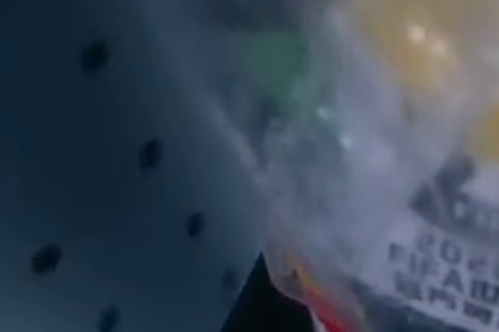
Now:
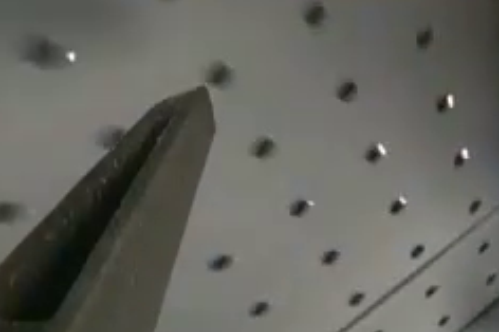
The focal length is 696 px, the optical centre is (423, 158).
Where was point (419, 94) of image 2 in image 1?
[61, 330]
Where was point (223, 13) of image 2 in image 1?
out of view
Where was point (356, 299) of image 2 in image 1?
out of view
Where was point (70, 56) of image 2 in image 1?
out of view
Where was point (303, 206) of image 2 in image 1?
out of view
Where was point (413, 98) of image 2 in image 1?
out of view
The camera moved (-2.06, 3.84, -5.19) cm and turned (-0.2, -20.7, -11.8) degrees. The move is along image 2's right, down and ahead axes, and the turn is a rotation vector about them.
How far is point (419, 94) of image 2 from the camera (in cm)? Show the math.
In image 1: (61, 330)
Lens distortion: small
With the camera's turn undone = (61, 330) rotated by (0.2, 20.7, 11.8) degrees = (316, 263)
Disparity in y = 263 - 94 = 169 px
Pixels from centre = 263 - 158 = 105 px
Depth = (focal length · move down - pixels from centre · move ahead) / disparity = (696 · 3.84 - 105 · (-5.19)) / 169 = (2672.64 - (-544.95)) / 169 = 3217.59 / 169 = 19.0 cm
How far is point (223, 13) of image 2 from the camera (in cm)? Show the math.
In image 1: out of view, so can't triangulate
Depth ≈ 13.9 cm
